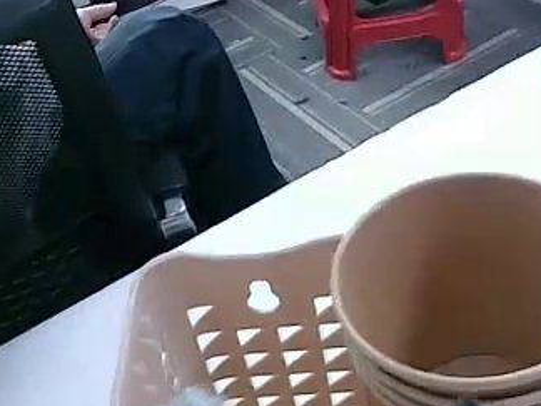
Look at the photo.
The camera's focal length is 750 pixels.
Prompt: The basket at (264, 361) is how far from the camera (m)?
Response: The depth is 0.293m.

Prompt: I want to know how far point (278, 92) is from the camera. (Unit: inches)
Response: Roughly 74.2in from the viewpoint.

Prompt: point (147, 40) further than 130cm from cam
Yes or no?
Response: no

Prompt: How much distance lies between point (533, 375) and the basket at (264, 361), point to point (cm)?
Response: roughly 12.4cm

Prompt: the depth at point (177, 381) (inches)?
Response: It's about 10.8in away.

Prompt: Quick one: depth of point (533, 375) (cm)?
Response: It's about 19.2cm away.

